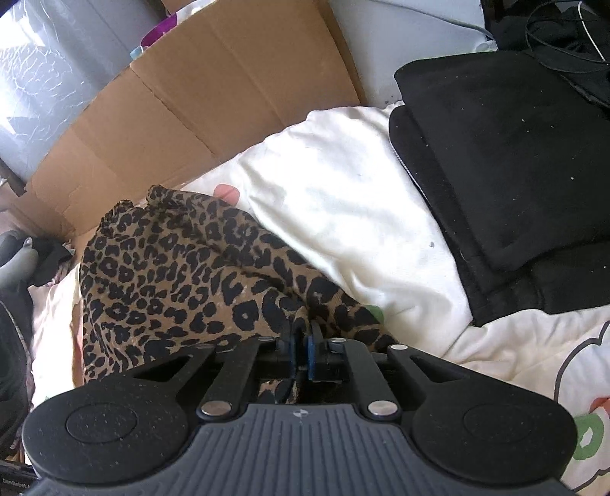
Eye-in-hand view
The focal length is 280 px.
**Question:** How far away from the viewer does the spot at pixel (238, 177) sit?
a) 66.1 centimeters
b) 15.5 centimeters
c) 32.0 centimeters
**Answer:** c

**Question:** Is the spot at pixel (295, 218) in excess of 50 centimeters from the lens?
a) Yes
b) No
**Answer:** b

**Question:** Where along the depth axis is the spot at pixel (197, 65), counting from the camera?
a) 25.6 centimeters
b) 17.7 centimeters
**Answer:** a

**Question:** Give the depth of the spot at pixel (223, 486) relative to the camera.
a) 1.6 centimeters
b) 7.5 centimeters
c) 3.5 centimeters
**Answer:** c

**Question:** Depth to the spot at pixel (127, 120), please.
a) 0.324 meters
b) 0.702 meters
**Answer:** a

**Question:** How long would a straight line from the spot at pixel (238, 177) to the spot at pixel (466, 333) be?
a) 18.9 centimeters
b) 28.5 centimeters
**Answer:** b

